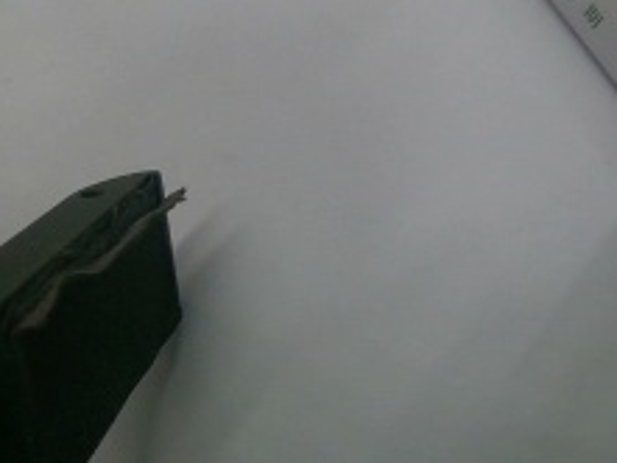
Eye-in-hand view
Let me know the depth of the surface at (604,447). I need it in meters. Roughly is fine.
0.09 meters
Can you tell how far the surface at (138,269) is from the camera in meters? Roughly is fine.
0.08 meters
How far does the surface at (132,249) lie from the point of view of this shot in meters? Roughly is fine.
0.08 meters
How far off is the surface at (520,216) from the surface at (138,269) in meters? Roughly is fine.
0.06 meters
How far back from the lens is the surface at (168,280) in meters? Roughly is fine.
0.09 meters
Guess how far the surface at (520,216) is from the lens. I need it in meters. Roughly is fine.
0.10 meters
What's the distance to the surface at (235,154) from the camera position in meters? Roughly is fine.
0.11 meters
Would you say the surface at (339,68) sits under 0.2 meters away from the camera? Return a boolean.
true
